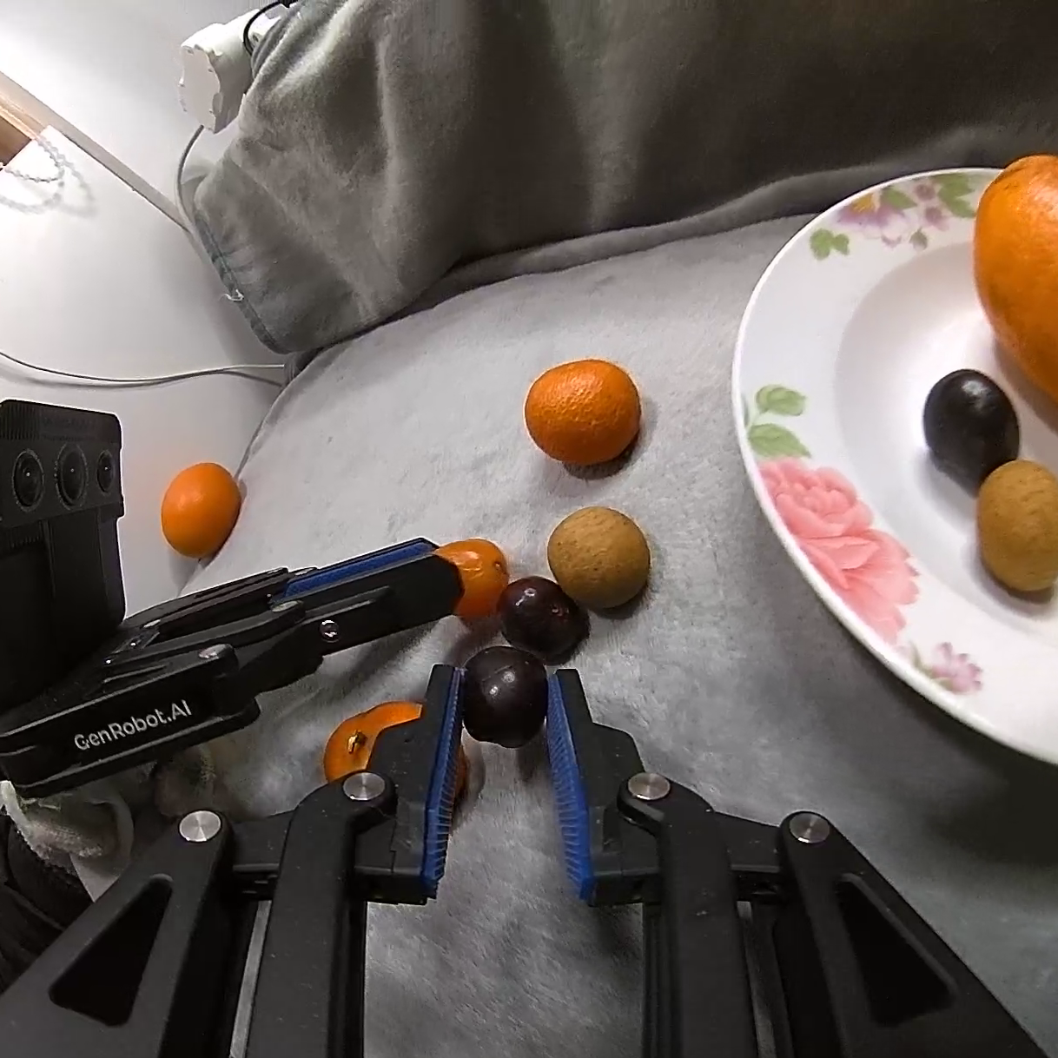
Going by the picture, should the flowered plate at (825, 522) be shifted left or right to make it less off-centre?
left
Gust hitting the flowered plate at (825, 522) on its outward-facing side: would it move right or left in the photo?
left
